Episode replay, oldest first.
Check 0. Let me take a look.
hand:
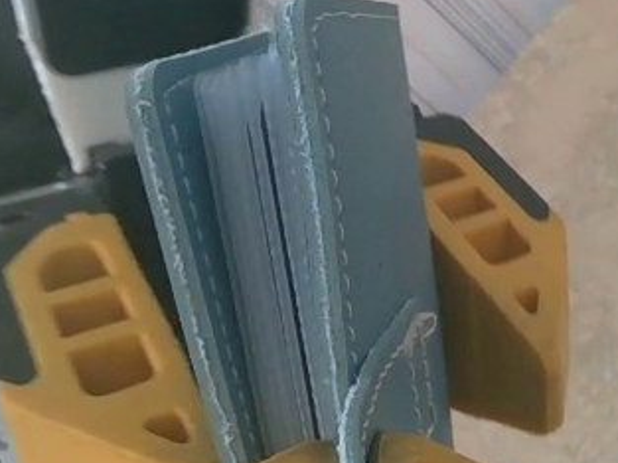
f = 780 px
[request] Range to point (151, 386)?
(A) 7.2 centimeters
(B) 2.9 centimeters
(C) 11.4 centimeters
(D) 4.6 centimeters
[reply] C
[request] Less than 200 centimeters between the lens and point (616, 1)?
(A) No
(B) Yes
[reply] B
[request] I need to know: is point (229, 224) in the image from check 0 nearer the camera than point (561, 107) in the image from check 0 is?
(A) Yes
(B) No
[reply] A
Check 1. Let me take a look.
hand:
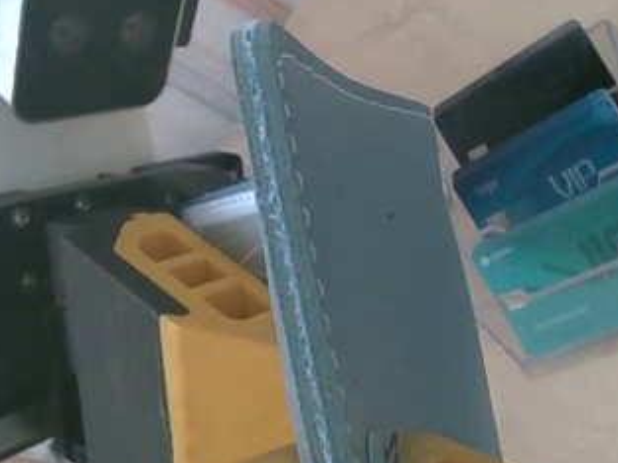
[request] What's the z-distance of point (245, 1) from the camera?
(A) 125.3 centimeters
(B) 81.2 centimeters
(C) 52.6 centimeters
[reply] B
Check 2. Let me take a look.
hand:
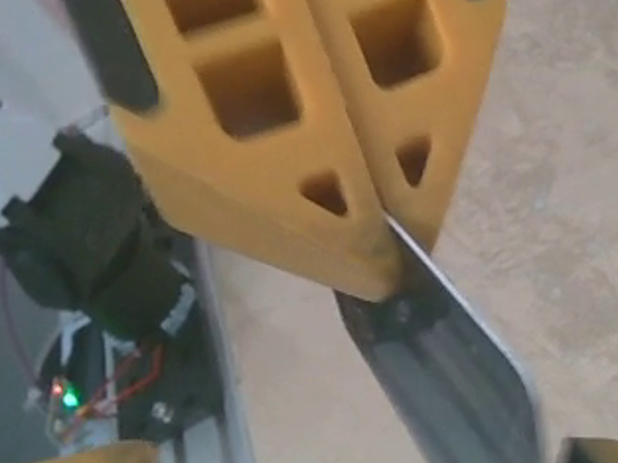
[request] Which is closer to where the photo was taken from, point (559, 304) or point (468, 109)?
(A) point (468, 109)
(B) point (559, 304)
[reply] A
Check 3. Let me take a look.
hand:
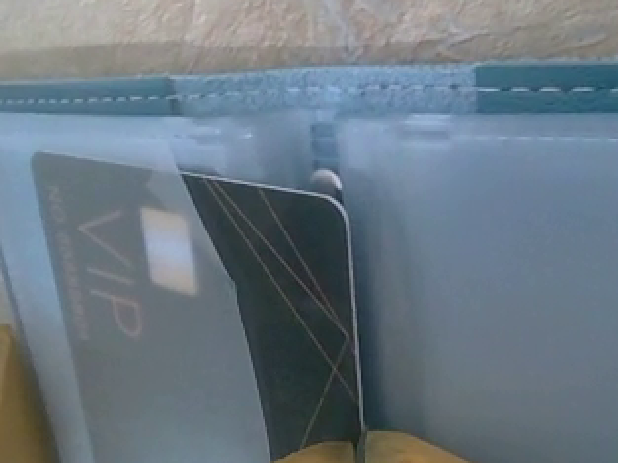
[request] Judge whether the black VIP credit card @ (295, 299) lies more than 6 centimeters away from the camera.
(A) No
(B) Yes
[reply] B
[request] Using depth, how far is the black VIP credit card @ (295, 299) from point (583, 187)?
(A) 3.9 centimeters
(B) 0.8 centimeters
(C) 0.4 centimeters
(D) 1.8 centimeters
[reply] A
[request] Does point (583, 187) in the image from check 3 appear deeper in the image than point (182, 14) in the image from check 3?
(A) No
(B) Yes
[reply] A
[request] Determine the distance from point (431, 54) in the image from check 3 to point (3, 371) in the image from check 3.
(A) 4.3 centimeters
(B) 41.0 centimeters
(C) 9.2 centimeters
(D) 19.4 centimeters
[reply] C
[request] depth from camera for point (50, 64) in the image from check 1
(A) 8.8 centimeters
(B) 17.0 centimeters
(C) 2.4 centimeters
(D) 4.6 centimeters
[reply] B
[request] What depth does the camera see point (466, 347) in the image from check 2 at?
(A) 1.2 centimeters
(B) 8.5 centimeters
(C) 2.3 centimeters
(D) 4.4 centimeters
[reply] B
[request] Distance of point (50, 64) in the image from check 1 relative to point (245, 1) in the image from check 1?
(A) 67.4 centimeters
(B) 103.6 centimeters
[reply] A
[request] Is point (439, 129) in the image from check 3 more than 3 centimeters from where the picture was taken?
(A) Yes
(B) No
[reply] A
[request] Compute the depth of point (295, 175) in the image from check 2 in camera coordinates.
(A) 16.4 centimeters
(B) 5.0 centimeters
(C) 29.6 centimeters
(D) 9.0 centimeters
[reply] D
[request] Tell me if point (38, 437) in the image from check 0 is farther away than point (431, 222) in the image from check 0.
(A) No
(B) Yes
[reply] A
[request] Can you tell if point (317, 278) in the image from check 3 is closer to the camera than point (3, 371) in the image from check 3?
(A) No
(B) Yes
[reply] B
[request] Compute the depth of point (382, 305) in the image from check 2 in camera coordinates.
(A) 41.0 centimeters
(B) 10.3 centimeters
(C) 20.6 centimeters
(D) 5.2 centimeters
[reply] B
